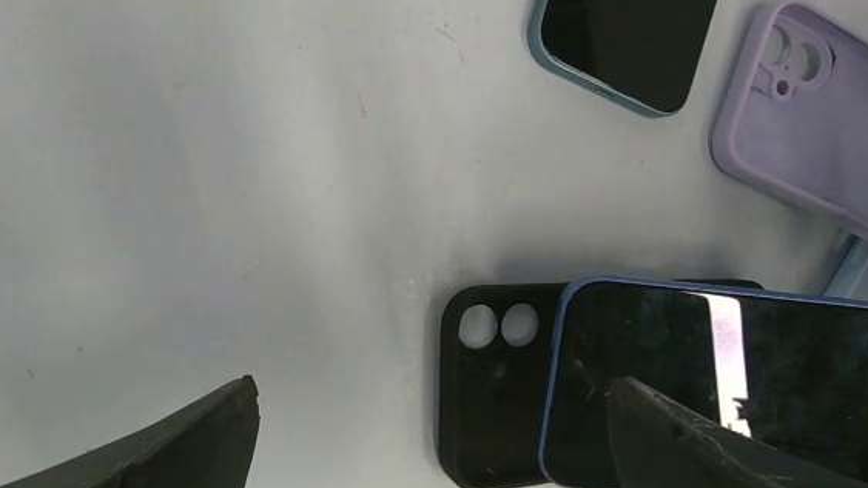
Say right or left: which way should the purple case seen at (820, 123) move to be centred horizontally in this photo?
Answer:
left
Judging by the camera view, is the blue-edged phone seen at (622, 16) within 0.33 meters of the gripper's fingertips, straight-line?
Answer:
yes
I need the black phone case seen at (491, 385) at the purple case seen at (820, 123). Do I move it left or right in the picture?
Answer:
right
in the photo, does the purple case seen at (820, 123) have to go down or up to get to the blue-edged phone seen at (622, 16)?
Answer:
up
